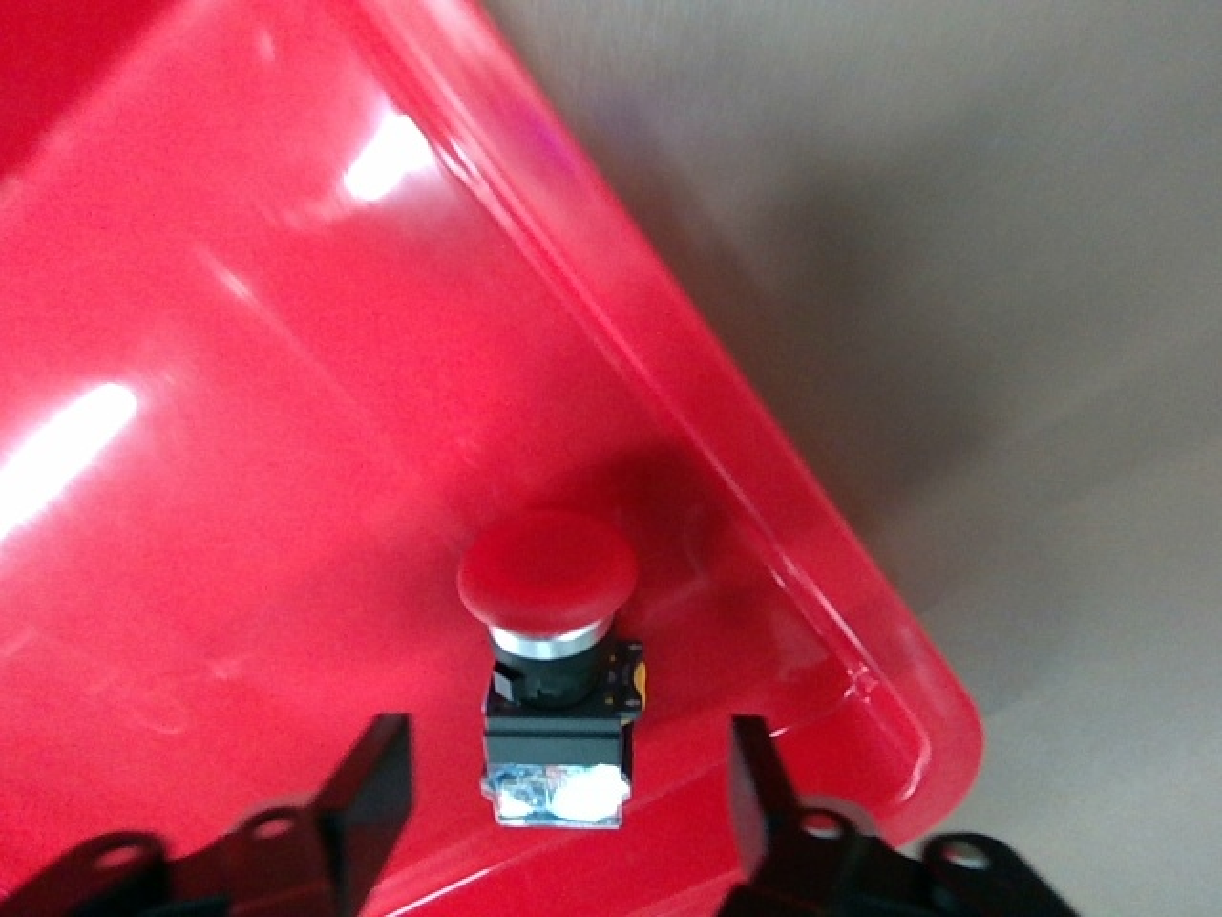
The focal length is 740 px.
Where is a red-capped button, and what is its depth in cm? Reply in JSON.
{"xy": [548, 572], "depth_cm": 15.9}
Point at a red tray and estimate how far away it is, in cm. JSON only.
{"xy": [337, 316], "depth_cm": 15.8}
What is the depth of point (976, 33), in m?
0.132
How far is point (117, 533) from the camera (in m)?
0.185
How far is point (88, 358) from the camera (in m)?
0.164
